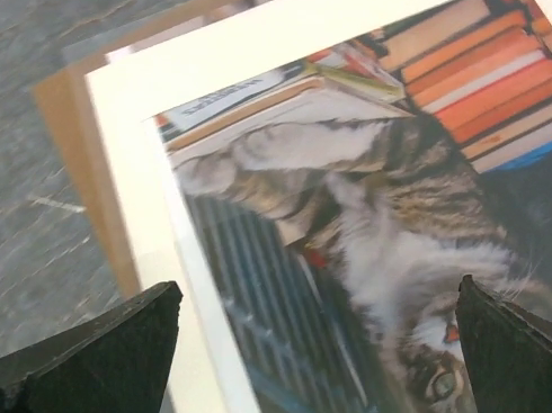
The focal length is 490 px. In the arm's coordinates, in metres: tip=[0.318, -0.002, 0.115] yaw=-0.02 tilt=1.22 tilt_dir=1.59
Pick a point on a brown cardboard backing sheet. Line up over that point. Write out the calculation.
Brown cardboard backing sheet: at (60, 93)
Where the gripper would land: (340, 335)
Gap right in the image ≈ -0.178 m
Gap up in the image ≈ 0.154 m
Image right, in the arm's axes = (cos(yaw), sin(yaw)) = (cos(-0.02), sin(-0.02)) = (1.000, -0.020)
Image up, in the arm's axes = (-sin(yaw), cos(yaw)) = (0.020, 1.000)
Move = gap right × image right + gap up × image up = -0.178 × (1.000, -0.020) + 0.154 × (0.020, 1.000) = (-0.175, 0.158) m
Goal = tip + move = (0.318, -0.002) + (-0.175, 0.158) = (0.143, 0.156) m
Length of the move = √((-0.175)² + 0.158²) = 0.236 m
Lined up to begin with (within 0.02 m)? 0.236 ≥ 0.02, so no
